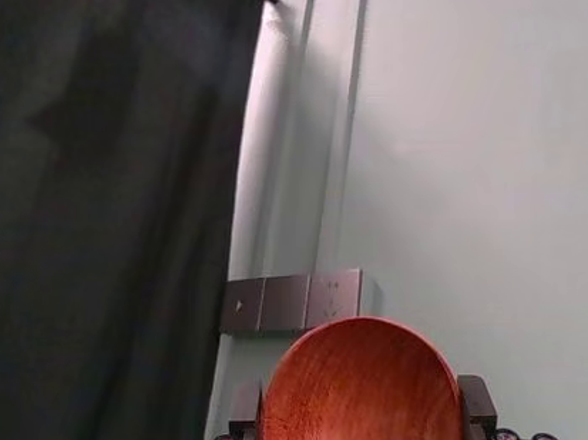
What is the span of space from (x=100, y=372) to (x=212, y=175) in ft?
1.20

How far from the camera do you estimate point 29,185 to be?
81.4cm

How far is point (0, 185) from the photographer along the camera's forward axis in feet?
2.59

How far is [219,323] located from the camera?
905 millimetres

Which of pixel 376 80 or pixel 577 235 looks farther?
pixel 376 80

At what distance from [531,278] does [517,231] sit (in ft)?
0.21

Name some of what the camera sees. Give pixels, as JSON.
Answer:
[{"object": "bowl", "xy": [359, 419]}]

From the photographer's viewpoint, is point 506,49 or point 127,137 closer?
point 506,49

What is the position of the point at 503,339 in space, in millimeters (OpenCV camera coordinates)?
(252, 144, 669)

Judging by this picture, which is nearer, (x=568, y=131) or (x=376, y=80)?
(x=568, y=131)

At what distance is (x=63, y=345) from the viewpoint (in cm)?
80.2

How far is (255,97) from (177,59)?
7.27 inches

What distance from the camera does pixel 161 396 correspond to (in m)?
0.85

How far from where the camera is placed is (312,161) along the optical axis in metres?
0.97

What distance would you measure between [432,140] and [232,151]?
376mm

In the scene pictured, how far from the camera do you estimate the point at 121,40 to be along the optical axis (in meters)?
0.94

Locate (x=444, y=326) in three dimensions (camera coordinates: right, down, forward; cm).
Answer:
(19.4, 13.7, 71.9)

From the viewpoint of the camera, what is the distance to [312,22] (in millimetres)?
1108
